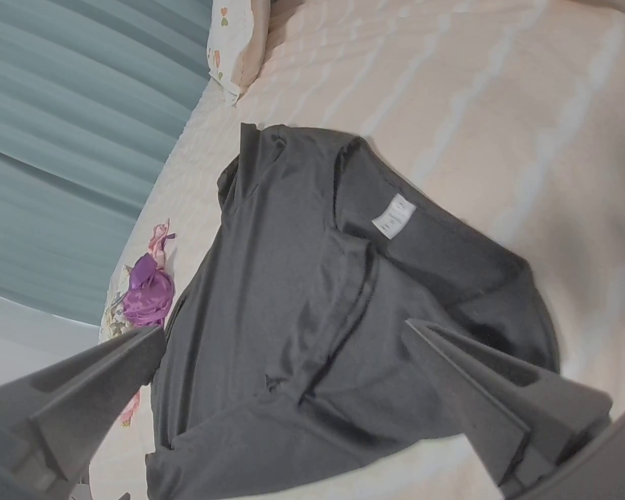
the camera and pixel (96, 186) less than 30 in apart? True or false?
False.
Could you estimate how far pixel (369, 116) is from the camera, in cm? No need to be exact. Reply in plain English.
From the lens, pixel (369, 116) is about 24 cm away.
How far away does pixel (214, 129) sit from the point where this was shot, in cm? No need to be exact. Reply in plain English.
In camera coordinates, pixel (214, 129) has a depth of 62 cm.
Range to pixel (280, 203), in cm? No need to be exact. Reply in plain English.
Relative to the camera, pixel (280, 203) sits at a depth of 31 cm.
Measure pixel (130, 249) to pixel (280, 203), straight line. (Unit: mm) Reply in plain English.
The distance from pixel (130, 249) to pixel (280, 203) is 1357 mm.
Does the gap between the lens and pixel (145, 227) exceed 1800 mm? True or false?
False.
